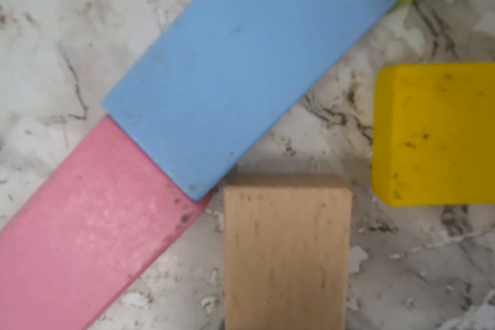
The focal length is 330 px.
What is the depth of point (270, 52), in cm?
6.9
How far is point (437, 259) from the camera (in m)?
0.095
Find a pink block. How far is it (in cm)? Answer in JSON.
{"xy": [76, 247], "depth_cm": 7.6}
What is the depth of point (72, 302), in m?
0.078
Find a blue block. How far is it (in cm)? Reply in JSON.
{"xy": [250, 77], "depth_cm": 7.0}
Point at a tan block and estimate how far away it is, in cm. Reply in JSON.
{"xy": [286, 251], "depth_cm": 7.6}
